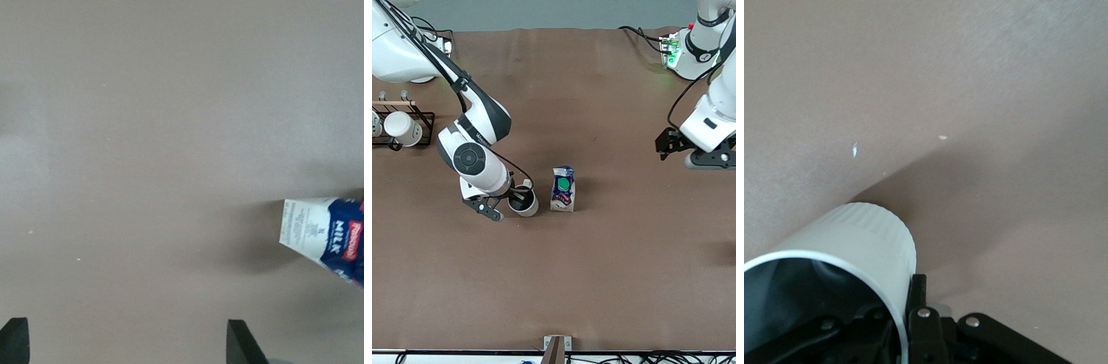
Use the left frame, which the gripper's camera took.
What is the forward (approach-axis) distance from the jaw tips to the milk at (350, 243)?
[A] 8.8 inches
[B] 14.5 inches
[A]
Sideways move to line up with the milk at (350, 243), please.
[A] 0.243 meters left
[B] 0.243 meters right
[B]
